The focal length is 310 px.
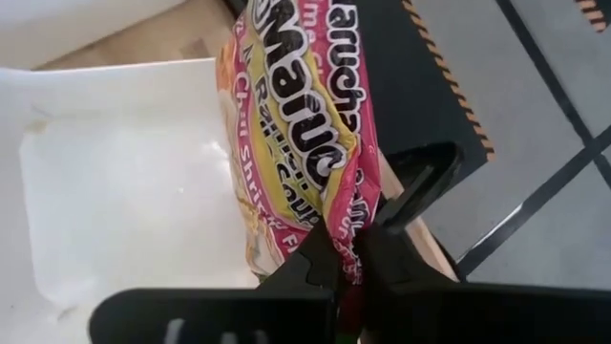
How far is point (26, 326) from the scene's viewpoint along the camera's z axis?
0.634 feet

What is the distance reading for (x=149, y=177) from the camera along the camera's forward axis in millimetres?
216

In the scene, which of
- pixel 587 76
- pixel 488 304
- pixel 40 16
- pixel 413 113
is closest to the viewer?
pixel 488 304

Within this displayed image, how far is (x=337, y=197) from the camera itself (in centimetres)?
8.6

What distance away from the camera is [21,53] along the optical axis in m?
0.20

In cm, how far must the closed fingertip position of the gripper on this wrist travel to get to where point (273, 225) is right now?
2.4

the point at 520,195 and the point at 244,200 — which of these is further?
the point at 520,195

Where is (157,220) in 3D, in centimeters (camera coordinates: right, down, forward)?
(-10.5, 3.1, 21.4)

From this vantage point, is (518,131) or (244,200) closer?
(244,200)

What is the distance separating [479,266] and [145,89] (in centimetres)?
132.8

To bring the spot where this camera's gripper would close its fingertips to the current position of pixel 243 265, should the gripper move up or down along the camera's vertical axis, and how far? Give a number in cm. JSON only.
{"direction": "down", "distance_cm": 4.7}

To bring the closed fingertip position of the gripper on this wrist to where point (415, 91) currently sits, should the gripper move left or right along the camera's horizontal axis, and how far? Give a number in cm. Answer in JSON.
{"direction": "right", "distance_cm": 40.4}

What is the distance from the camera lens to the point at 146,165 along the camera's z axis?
216 millimetres

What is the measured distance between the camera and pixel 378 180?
92mm

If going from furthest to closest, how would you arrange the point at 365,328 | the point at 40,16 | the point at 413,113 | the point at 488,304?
the point at 413,113
the point at 40,16
the point at 365,328
the point at 488,304

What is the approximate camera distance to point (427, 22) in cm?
125.6

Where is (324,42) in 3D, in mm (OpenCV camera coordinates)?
(5, -39, 89)

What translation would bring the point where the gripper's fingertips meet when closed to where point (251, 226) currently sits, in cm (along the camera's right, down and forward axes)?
(-3.4, 0.4, 2.3)

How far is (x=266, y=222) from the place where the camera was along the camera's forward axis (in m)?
0.12

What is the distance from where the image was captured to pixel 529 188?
128.3cm

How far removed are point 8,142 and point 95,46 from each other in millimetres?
85

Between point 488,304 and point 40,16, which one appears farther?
point 40,16

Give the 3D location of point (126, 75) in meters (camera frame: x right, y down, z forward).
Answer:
(-0.126, -0.069, 0.213)

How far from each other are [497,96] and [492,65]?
0.443 feet

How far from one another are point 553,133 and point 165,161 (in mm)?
1635

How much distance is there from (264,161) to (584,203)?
174.6 centimetres

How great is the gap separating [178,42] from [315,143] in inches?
7.58
